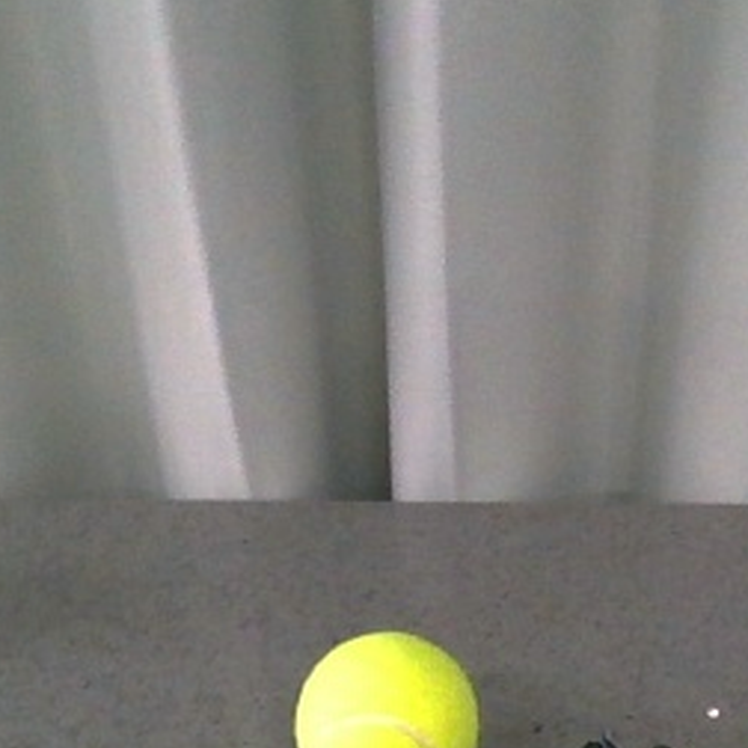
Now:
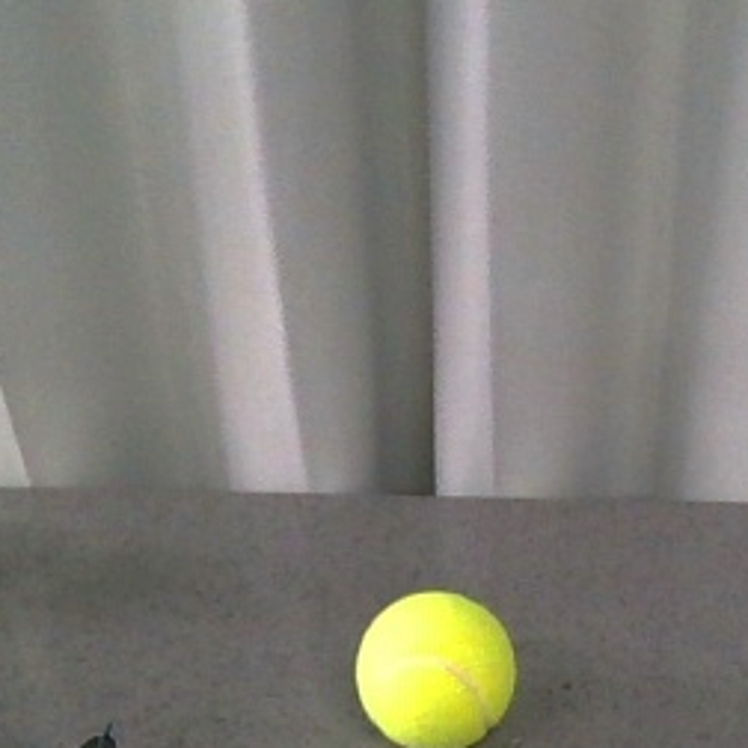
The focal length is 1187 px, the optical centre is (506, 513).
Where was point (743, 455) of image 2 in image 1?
[731, 451]
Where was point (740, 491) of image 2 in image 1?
[728, 490]
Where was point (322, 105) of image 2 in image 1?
[251, 68]
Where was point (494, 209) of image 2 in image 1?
[449, 185]
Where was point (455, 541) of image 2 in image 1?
[413, 555]
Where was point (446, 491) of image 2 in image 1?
[404, 494]
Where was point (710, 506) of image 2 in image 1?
[695, 509]
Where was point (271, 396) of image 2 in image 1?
[206, 395]
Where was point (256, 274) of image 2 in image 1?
[183, 261]
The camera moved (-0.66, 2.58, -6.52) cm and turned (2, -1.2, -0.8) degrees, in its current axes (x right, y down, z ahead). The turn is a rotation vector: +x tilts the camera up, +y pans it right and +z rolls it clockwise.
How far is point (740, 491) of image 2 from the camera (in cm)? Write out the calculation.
Match in image 1: (728, 490)
Lens distortion: small
Corrected for the turn = (728, 490) rotated by (-2, 1.2, 0.8) degrees = (754, 535)
Parallax in y = 535 - 491 = 44 px
Pixels from centre = 535 - 513 = 22 px
Depth = (focal length * move down - pixels from centre * move ahead) / parallax = (1187 * 2.58 - 22 * (-6.52)) / 44 = (3062.46 - (-143.44)) / 44 = 3205.9 / 44 = 72.9 cm
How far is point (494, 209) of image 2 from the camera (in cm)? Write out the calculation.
Match in image 1: (449, 185)
Lens distortion: small
Corrected for the turn = (449, 185) rotated by (-2, 1.2, 0.8) degrees = (479, 229)
Parallax in y = 229 - 209 = 20 px
Pixels from centre = 229 - 513 = -284 px
Depth = (focal length * move down - pixels from centre * move ahead) / parallax = (1187 * 2.58 - (-284) * (-6.52)) / 20 = (3062.46 - 1851.68) / 20 = 1210.78 / 20 = 60.5 cm
